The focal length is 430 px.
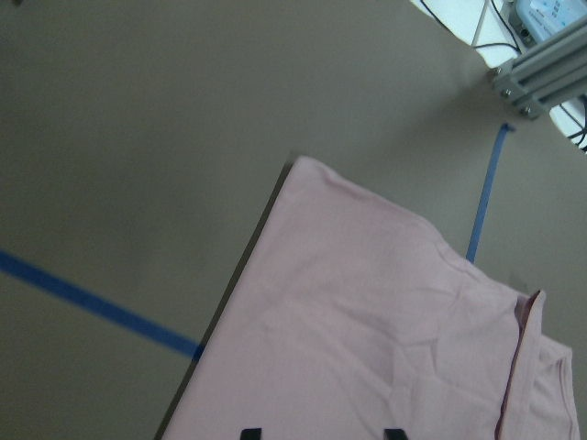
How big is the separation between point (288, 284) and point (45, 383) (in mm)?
151

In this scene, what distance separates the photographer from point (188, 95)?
0.291 m

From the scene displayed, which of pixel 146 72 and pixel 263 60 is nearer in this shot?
pixel 146 72

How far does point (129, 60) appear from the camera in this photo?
0.914ft

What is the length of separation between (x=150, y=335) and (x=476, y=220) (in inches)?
11.38

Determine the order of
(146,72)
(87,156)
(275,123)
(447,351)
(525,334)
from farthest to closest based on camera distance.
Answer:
1. (525,334)
2. (447,351)
3. (275,123)
4. (146,72)
5. (87,156)

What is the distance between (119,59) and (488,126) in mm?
333

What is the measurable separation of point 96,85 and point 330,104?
169 millimetres

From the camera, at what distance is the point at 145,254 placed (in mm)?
259

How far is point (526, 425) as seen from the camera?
36.3 cm

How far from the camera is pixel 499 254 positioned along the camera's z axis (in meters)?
0.387

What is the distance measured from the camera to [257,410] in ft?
0.883

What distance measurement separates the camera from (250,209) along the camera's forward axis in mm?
293

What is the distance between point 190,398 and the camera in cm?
25.5

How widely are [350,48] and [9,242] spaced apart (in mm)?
288

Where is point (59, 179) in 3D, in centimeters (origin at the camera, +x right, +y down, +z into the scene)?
(-13.6, -2.5, 24.8)

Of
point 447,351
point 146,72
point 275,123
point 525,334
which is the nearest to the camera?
point 146,72

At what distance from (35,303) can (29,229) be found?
4.1 cm

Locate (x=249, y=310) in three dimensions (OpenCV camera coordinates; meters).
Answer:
(-0.029, 0.057, 0.278)

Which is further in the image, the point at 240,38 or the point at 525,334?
the point at 525,334

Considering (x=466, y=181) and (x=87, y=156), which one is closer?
(x=87, y=156)

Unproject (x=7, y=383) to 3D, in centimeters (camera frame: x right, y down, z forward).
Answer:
(-14.8, 8.3, 21.9)

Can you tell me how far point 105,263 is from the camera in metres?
0.249
